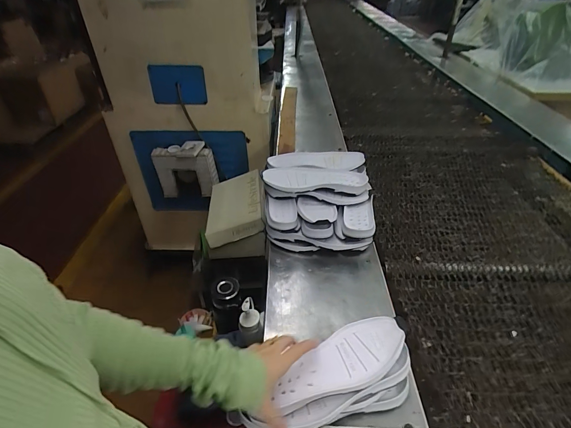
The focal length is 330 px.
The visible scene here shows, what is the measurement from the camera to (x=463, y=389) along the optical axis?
57.3 centimetres

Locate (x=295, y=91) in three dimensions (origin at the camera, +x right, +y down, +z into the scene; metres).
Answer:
(0.051, -0.656, 1.750)

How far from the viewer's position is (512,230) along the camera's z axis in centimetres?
91.0

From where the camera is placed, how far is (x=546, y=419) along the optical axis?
539 mm

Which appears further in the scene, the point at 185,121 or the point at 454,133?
the point at 454,133

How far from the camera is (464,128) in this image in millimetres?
1476

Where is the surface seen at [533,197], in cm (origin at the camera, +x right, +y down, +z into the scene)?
(78.8, -5.3, 104.1)

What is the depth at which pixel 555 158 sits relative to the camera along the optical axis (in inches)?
48.27

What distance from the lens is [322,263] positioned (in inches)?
32.04

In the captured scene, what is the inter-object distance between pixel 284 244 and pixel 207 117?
2.281ft

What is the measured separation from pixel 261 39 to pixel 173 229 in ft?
3.130

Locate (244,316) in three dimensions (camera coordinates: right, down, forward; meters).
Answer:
(-0.091, 0.228, 0.728)

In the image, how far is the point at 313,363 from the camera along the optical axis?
49.7 cm

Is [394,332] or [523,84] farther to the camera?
[523,84]

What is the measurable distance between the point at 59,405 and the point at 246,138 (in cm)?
122.5

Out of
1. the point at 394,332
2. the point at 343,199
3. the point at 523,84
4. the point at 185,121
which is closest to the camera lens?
the point at 394,332

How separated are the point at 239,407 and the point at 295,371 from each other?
4.68 inches

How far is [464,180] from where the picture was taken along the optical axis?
1.123 metres

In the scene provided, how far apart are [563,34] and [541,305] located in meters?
1.812

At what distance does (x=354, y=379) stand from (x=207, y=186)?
104.0 cm

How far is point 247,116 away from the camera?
1246mm

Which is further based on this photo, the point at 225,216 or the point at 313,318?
the point at 225,216

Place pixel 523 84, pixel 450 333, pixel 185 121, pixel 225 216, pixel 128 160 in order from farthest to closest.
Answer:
pixel 523 84 > pixel 128 160 > pixel 185 121 > pixel 225 216 > pixel 450 333
